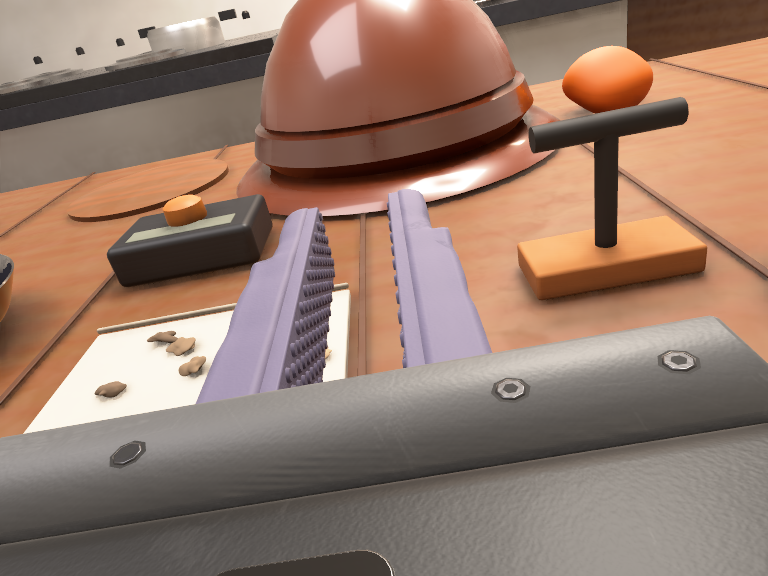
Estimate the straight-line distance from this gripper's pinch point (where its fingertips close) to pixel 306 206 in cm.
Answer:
47.1

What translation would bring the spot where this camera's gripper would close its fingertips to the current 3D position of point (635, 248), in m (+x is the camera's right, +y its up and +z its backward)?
(0.189, 0.010, -0.211)

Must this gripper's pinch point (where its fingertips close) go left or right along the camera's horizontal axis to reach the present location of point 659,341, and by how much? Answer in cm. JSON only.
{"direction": "right", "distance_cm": 4.4}

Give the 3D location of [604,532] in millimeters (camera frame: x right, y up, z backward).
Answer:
(20, -22, -49)

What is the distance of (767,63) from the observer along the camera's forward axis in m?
0.865

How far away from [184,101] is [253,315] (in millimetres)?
1871

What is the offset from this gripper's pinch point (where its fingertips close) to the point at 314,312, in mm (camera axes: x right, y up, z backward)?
(-10, -25, 43)

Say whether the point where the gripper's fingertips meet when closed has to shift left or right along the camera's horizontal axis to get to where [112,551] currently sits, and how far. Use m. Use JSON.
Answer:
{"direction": "left", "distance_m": 0.021}

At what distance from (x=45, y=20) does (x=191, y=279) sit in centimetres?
262.5

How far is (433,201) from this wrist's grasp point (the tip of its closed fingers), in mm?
444

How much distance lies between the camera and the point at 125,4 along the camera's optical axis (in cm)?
245.3

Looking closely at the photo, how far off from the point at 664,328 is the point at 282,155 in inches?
25.33

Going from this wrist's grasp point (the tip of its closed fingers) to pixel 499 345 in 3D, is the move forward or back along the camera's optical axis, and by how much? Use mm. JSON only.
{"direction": "forward", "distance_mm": 178}

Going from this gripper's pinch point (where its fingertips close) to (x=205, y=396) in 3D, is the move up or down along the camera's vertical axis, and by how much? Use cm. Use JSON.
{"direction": "down", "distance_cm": 3.8}

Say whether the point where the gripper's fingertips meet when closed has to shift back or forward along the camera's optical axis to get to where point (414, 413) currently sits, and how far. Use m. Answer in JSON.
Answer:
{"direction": "back", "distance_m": 0.116}

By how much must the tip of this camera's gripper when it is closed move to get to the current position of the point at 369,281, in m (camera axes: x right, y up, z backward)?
(-0.005, -0.013, -0.293)

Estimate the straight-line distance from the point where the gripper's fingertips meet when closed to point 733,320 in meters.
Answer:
0.275

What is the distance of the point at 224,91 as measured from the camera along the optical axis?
176.8 cm

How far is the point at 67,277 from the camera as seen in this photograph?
0.627 metres

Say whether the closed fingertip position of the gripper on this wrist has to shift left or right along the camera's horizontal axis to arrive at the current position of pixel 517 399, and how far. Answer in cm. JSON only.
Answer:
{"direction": "right", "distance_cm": 2.4}
